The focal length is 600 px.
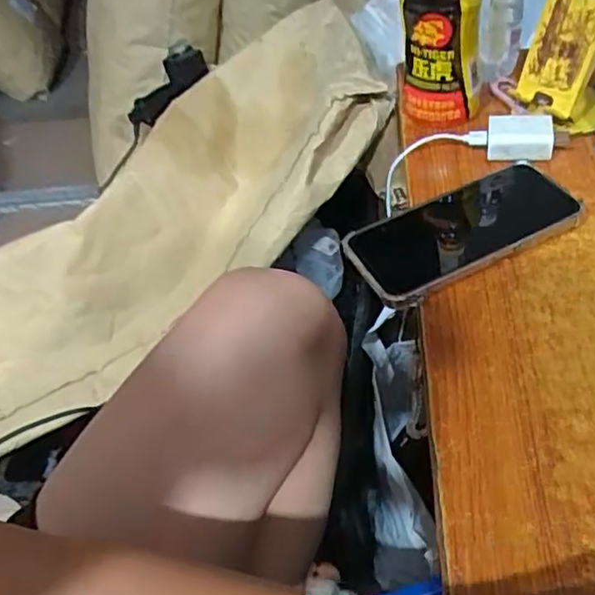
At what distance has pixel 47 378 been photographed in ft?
2.654

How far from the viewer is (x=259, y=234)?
0.728 metres

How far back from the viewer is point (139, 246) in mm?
794

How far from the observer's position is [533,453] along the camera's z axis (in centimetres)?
31.0

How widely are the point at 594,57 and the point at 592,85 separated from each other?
0.074 meters

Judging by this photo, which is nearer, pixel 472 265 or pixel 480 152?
pixel 472 265

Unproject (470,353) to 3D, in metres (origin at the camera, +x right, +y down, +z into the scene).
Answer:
(0.111, 0.036, 0.368)

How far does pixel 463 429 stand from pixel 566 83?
1.075 ft

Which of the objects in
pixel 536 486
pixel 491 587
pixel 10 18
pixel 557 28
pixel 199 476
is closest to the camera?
pixel 491 587

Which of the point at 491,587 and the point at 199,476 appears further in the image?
the point at 199,476

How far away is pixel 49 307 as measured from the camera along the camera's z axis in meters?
0.802

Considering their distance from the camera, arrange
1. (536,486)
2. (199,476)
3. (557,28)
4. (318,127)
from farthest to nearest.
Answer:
1. (318,127)
2. (557,28)
3. (199,476)
4. (536,486)

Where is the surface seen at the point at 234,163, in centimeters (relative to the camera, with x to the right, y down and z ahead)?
(-7.2, -16.5, 81.3)

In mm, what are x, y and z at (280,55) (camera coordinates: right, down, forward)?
(-13, -298, 806)

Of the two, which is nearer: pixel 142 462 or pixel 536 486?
pixel 536 486

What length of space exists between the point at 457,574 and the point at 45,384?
659mm

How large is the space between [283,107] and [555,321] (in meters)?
0.525

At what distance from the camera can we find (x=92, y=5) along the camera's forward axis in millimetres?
1410

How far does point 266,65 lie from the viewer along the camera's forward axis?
811mm

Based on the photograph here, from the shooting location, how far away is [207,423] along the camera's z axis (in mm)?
369

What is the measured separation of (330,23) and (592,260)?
1.644 ft

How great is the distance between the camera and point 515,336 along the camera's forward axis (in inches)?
14.49

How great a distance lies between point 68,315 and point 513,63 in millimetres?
593
